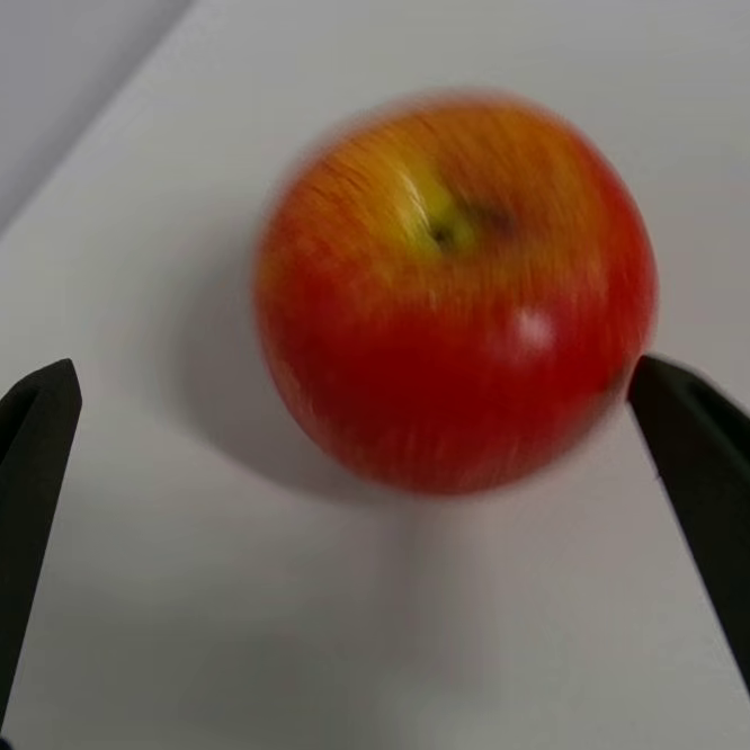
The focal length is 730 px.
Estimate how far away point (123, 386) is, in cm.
21.8
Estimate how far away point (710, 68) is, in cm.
23.3
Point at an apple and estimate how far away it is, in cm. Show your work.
Pixel: (456, 293)
Edges: (271, 375), (640, 217)
Size in the image = sqrt((640 - 271)^2 + (375 - 217)^2) = 401 px
Actual size: about 8.1 cm
Depth = focal length * actual size / size in the image = 730 * 8.1 / 401 = 14.7 cm
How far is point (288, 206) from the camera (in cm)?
15.3
